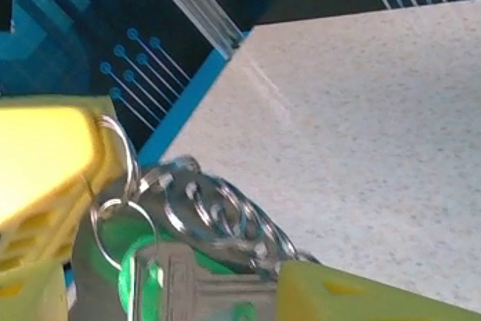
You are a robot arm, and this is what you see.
<question>In the end effector's frame, what is the left/right and up/down move toward the key @ [195, 294]? Report lengths in mm.</question>
<answer>6mm right, 29mm down</answer>
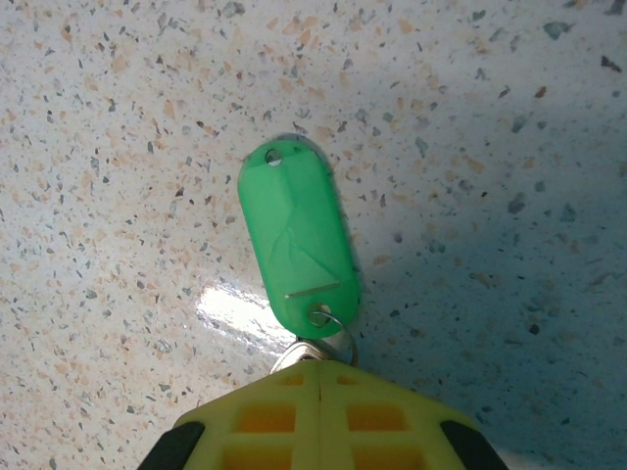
<question>In the end effector's frame, what is the left/right and up/down move toward the bright green plastic tag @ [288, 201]? Report lengths in mm.</question>
<answer>8mm left, 40mm up</answer>
